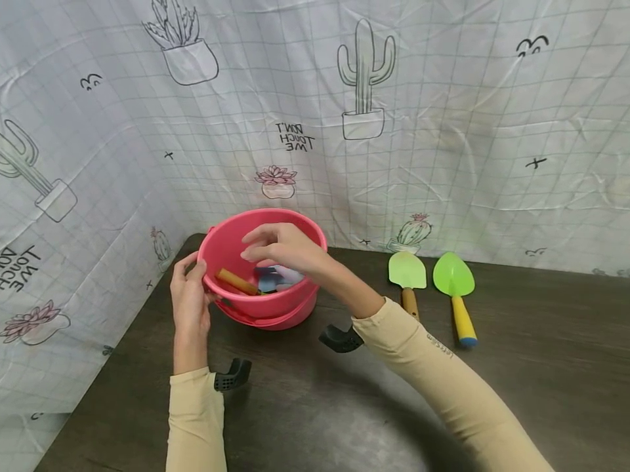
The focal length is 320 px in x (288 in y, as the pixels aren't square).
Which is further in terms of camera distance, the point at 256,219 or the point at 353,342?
the point at 256,219

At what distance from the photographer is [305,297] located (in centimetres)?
48.5

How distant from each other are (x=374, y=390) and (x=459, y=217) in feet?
1.149

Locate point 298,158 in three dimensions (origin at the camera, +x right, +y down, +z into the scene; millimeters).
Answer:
(-30, -150, 550)

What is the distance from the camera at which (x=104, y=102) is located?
477mm

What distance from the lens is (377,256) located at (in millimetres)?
684

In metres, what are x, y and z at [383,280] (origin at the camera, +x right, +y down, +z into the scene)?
(0.131, 0.096, 0.636)

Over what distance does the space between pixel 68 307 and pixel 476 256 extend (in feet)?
2.365

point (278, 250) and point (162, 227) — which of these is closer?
point (278, 250)

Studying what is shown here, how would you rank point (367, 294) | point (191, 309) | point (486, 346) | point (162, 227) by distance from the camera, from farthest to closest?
point (162, 227) → point (486, 346) → point (191, 309) → point (367, 294)

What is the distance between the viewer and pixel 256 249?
0.395 metres

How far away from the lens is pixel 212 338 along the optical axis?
1.898ft

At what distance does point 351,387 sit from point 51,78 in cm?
65.7

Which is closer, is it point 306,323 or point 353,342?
point 353,342

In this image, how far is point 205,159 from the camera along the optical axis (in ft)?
1.871

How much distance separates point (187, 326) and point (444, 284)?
46.3cm

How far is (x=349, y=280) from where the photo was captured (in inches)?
14.32

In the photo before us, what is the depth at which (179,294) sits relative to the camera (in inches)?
16.90

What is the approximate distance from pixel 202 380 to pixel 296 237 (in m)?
0.238

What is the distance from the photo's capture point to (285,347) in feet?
1.825

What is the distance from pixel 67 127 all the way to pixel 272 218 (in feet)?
1.128

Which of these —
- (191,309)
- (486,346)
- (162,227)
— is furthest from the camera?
(162,227)

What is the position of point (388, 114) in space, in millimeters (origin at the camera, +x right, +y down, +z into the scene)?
(102, -191, 461)
